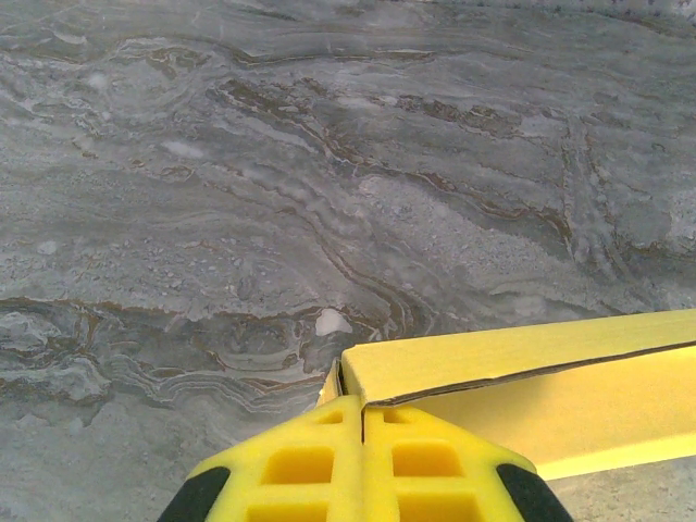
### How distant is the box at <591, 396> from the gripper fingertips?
That's about 6.1cm.

